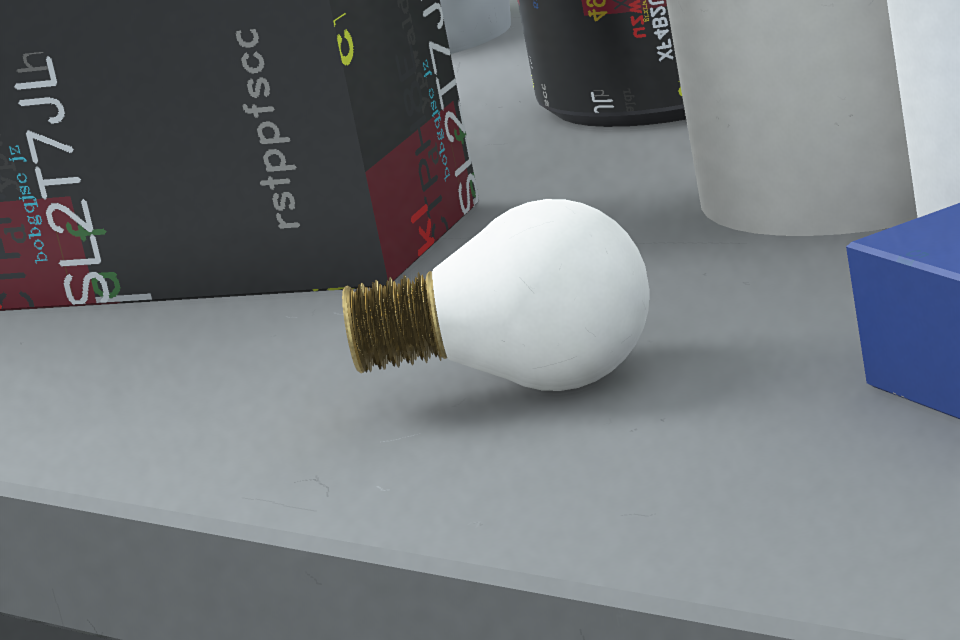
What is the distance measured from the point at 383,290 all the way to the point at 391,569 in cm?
7.0

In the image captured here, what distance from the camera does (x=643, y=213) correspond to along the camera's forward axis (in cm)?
57.9

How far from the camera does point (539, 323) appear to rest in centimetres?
46.4

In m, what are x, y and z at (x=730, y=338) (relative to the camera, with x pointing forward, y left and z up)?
(0.493, -0.047, -0.003)

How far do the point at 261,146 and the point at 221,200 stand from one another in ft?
0.055

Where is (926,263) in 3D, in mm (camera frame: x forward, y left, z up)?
(429, -73, 9)

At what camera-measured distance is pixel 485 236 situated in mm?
474

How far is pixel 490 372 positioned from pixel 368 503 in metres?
0.042

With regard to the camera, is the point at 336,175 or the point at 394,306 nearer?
the point at 394,306

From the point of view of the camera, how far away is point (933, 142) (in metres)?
0.491

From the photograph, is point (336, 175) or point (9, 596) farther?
point (336, 175)

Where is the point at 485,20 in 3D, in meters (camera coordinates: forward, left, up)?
(0.770, -0.002, 0.088)

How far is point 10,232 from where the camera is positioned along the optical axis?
59.2 cm

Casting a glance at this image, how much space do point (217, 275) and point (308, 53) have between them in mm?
58

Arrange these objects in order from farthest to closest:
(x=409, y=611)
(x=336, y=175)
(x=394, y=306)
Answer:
(x=336, y=175) → (x=394, y=306) → (x=409, y=611)

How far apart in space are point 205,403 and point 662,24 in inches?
7.06

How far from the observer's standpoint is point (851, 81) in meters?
0.527

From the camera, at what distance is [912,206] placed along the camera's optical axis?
1.756 ft

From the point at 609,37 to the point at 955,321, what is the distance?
0.230 m

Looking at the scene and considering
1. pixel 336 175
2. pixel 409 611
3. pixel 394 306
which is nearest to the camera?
pixel 409 611

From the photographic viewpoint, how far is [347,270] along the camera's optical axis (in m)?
0.564

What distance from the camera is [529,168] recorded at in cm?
63.2

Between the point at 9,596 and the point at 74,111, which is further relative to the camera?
the point at 74,111
